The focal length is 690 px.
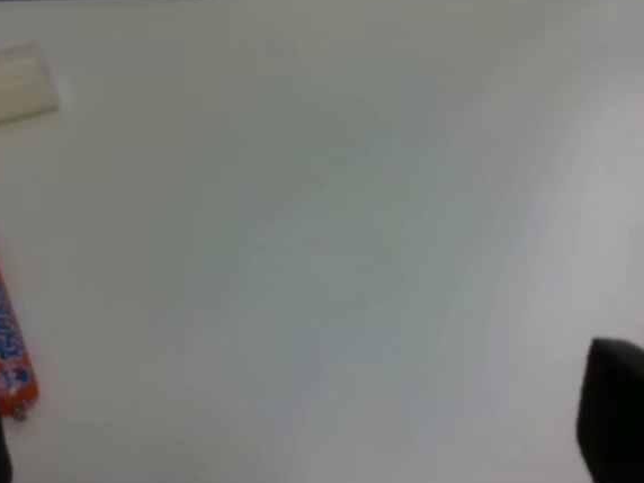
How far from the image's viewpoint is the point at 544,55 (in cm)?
55.0

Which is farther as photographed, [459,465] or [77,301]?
[77,301]

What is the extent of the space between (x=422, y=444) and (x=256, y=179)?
21.6cm

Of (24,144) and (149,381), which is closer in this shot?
(149,381)

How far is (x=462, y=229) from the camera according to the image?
0.454m

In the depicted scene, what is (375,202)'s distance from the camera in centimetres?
47.0

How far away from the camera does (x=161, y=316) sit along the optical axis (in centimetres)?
42.3

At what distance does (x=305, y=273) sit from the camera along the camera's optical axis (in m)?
0.438

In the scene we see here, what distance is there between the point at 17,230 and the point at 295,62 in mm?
243

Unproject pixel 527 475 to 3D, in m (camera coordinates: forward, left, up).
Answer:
(0.359, -0.107, -0.122)

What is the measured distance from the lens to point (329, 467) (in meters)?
0.366

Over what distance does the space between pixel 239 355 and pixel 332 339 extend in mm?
56

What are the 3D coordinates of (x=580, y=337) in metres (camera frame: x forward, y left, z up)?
(0.406, -0.152, -0.056)

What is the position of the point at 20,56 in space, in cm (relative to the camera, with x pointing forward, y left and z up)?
(50.3, 21.4, 13.1)

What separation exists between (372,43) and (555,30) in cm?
15.0

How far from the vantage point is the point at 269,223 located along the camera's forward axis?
46.3cm

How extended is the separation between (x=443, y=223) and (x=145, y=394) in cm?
21.5

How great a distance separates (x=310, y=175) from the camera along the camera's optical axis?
48.6 centimetres

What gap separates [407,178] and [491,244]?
3.03 inches

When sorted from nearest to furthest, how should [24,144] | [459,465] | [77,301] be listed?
[459,465] < [77,301] < [24,144]

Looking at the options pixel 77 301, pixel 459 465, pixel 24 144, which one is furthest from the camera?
pixel 24 144

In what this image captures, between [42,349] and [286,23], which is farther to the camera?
[286,23]

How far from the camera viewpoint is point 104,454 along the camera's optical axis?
374 millimetres
